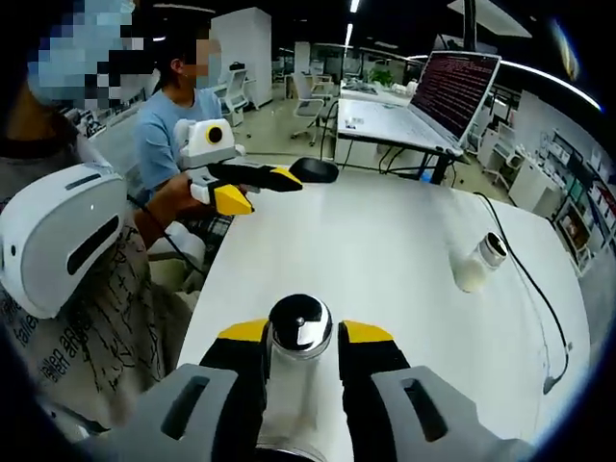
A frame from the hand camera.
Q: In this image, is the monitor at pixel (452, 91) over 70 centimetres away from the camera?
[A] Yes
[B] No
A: [B] No
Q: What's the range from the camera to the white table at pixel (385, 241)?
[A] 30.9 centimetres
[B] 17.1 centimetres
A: [A] 30.9 centimetres
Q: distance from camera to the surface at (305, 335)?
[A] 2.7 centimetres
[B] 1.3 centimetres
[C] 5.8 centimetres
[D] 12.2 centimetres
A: [D] 12.2 centimetres
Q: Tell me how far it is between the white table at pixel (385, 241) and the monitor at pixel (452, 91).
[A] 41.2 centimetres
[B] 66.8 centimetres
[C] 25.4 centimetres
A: [A] 41.2 centimetres
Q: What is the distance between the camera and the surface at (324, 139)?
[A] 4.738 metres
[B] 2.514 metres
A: [B] 2.514 metres
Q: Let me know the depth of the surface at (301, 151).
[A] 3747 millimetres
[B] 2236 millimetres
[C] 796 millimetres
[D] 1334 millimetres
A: [B] 2236 millimetres
